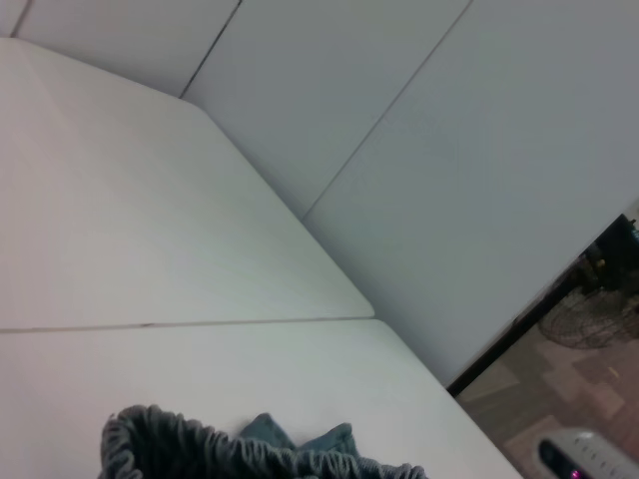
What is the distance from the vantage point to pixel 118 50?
1083 millimetres

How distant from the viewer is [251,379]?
62.0 centimetres

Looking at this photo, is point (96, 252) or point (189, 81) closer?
point (96, 252)

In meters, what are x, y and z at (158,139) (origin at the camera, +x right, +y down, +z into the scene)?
(-0.248, -0.167, 0.985)

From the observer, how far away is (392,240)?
1006 mm

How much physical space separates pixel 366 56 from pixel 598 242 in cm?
83.5

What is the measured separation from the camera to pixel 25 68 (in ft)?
2.917

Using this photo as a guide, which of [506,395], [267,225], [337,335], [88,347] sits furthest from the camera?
[506,395]

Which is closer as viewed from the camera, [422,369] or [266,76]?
[422,369]

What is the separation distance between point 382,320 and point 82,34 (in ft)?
2.256

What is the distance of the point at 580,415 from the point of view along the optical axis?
3264mm

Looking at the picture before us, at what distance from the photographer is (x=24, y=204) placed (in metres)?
0.623

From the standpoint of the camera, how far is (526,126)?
0.892 metres

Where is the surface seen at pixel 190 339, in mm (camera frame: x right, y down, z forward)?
(-122, 97, 610)

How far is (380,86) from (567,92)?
298mm

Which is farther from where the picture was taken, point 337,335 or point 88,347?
point 337,335

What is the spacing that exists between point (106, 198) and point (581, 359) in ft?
13.361

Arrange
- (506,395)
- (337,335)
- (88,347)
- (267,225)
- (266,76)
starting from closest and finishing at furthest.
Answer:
(88,347), (337,335), (267,225), (266,76), (506,395)

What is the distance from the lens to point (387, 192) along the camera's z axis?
39.92 inches

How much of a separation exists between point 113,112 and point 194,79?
33.2 cm

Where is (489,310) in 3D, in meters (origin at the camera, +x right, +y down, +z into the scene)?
(0.265, 0.102, 0.915)

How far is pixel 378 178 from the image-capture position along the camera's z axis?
1024 millimetres
